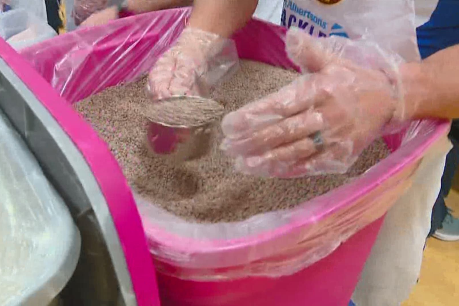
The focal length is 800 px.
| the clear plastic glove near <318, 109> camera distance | 93 centimeters |
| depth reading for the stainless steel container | 101 centimeters |
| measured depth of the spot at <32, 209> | 91 centimeters |
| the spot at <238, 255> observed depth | 86 centimeters |
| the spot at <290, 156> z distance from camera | 93 centimeters |
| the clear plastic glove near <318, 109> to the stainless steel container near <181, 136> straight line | 18 centimeters |
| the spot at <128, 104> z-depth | 117 centimeters |
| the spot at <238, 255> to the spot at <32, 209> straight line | 24 centimeters |
